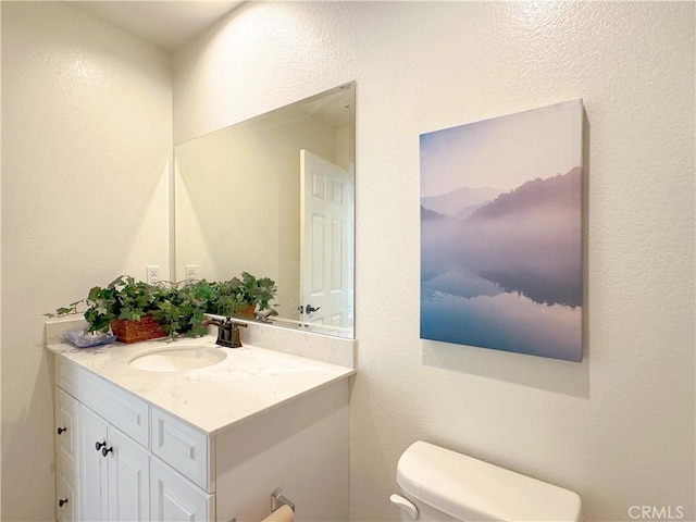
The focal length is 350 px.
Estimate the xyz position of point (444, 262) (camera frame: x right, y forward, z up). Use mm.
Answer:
(296, 1086, -5)

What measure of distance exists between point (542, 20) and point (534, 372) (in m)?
0.96

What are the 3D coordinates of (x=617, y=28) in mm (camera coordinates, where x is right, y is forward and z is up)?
(656, 861, 566)

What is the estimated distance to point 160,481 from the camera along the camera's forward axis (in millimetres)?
1018

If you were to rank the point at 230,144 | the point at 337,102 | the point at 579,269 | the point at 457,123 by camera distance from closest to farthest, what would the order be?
the point at 579,269 < the point at 457,123 < the point at 337,102 < the point at 230,144

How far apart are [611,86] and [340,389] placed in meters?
1.20

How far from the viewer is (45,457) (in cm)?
158

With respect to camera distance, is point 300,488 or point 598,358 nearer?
point 598,358

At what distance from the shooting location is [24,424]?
1.52 metres

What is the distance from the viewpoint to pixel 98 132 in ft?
5.67

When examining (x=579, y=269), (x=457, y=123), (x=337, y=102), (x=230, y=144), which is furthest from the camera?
(x=230, y=144)

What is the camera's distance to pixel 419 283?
1164mm

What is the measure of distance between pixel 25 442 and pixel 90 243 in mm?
899

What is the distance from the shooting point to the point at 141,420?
3.50ft

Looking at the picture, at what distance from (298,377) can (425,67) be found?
1.11m

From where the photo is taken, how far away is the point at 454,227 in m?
1.07

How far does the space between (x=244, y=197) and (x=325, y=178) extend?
1.71 ft

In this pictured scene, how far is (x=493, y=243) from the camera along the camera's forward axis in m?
1.00

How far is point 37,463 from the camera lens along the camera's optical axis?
1556 mm

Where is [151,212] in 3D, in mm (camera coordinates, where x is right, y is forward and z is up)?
(-1070, 1928, 264)

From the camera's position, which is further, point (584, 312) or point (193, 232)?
point (193, 232)

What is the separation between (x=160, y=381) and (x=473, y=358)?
100 centimetres

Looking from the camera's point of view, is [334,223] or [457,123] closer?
[457,123]
